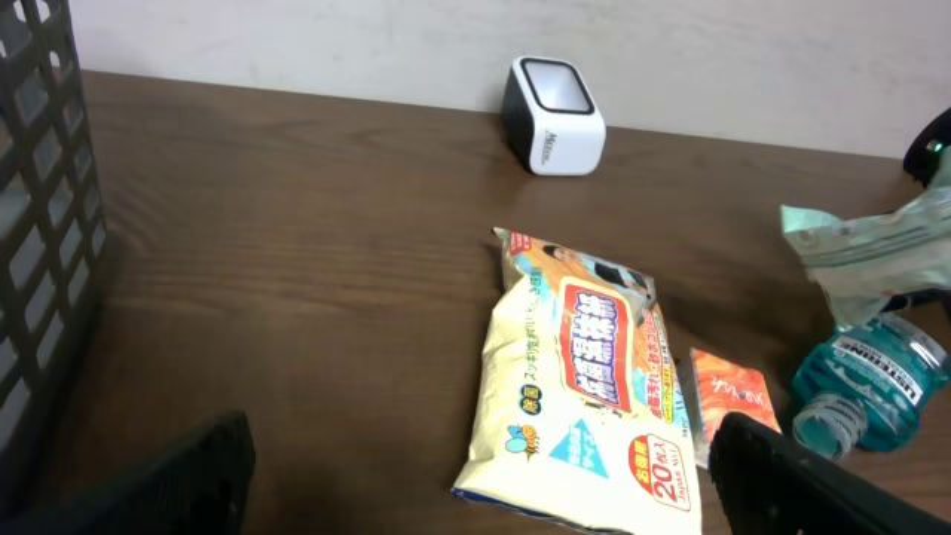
<question>Could you work out how far sideways the hand must move to line up with the pack?</question>
<answer>20.5 cm to the right</answer>
<question>L/R offset to the scanner from the tips?</question>
<answer>7.4 cm to the right</answer>
<question>how much further forward from the jaw tips to the pack</question>
<answer>around 15.6 cm</answer>
